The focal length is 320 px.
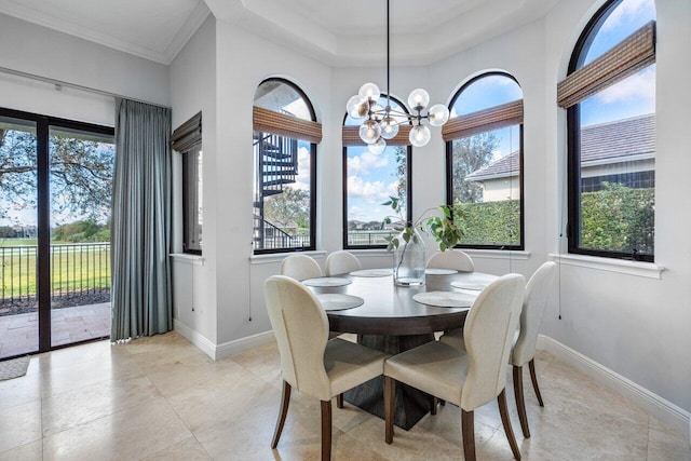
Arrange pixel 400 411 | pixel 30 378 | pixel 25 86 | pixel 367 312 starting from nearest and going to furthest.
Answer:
pixel 367 312
pixel 400 411
pixel 30 378
pixel 25 86

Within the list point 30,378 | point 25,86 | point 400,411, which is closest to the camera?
point 400,411

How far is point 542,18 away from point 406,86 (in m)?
1.41

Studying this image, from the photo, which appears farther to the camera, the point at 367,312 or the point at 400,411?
the point at 400,411

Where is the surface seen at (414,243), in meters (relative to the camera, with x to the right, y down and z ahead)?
(0.46, 0.09, 2.10)

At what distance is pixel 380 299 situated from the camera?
5.87ft

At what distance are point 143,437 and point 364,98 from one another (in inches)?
97.3

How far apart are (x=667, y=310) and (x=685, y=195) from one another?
667 mm

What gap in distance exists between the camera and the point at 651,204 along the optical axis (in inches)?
81.6

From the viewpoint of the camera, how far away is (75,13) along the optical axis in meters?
2.82

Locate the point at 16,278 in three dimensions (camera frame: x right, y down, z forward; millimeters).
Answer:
(-3000, 434, 2877)

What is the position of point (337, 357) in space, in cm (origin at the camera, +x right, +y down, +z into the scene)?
(-4, 68, 168)

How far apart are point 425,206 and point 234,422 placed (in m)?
2.86

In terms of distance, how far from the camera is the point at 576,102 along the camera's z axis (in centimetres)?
259

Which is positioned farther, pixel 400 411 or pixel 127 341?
pixel 127 341

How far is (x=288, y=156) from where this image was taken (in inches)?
138

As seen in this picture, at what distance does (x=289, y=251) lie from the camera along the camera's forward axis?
11.2 ft

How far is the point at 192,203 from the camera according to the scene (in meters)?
3.45

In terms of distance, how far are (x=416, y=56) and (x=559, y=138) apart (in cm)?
179

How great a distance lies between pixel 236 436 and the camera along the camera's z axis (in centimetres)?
174

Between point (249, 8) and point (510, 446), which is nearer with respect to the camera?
point (510, 446)

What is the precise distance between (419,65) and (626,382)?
3.54 m

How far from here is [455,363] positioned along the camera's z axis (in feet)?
5.20
